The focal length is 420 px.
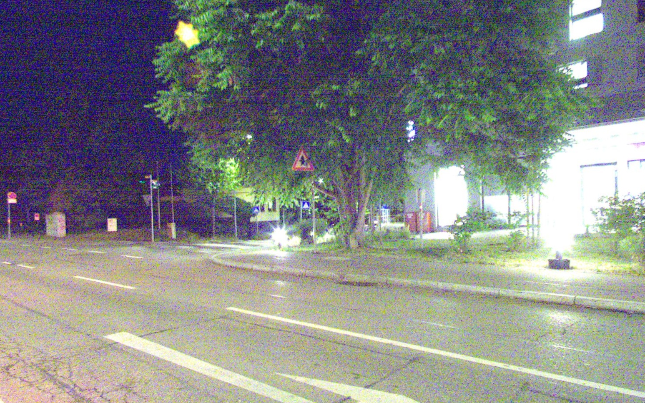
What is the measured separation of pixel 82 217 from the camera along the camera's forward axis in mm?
29654

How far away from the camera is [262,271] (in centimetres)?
1060

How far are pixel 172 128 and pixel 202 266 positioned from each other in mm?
3924

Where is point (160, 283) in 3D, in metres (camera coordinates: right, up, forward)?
(-3.49, -1.71, 8.90)

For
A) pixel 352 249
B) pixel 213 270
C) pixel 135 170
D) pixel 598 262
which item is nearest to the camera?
pixel 598 262

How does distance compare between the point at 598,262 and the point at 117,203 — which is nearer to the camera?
the point at 598,262

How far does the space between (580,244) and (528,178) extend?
13.4 feet

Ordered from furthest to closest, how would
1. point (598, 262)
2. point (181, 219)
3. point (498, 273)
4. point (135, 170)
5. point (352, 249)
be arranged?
point (181, 219) → point (135, 170) → point (352, 249) → point (598, 262) → point (498, 273)

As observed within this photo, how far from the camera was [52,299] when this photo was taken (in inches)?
289

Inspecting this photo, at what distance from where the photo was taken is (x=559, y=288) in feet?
22.4

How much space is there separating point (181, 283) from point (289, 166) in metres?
6.31

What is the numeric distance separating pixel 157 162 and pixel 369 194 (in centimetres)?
2968

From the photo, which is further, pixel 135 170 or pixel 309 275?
pixel 135 170

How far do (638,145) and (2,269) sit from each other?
23280 millimetres

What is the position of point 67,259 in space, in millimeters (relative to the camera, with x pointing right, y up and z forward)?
(-9183, -2012, 14956)

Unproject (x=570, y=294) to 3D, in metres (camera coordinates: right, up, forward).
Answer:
(3.84, -1.41, 6.39)

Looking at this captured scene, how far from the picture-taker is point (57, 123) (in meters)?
30.7

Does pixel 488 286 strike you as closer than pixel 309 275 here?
Yes

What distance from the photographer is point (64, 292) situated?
26.3ft

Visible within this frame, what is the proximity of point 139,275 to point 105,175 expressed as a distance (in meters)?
22.5

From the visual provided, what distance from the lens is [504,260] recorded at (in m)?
9.87

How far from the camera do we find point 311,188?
1576 centimetres

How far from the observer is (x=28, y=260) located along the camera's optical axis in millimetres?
14498
